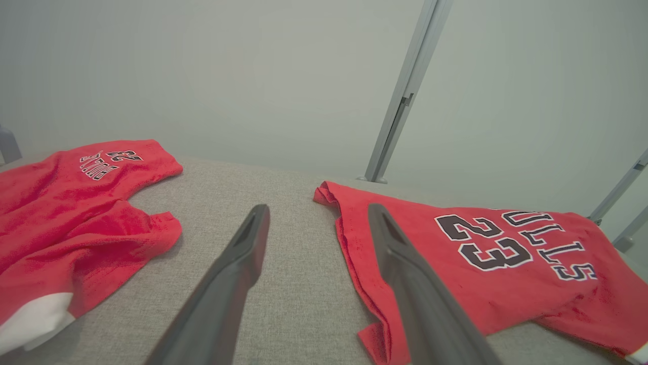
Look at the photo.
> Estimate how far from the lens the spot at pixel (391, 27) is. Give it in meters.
Approx. 0.559 meters.
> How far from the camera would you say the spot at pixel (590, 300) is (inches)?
Approx. 9.5 inches.
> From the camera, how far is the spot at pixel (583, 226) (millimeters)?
Approx. 298 millimeters.
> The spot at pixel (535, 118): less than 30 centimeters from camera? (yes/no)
No.
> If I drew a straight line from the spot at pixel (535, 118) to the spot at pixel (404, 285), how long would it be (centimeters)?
Approx. 93.7 centimeters.
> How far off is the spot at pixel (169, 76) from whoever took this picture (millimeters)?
Approx. 550 millimeters.
